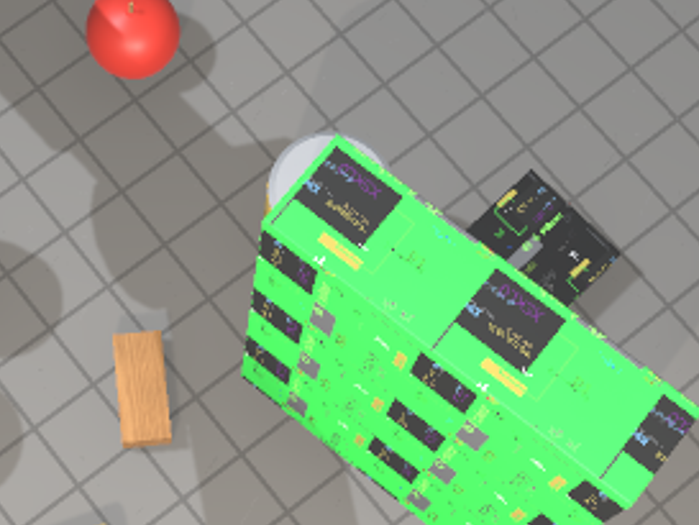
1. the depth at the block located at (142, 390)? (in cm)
98.4 centimetres.
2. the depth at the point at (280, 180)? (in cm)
93.7 centimetres.
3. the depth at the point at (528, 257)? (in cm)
102.4 centimetres.
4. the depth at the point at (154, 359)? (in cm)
99.1 centimetres.
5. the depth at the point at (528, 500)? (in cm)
80.8 centimetres.
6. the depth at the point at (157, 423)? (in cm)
97.9 centimetres.
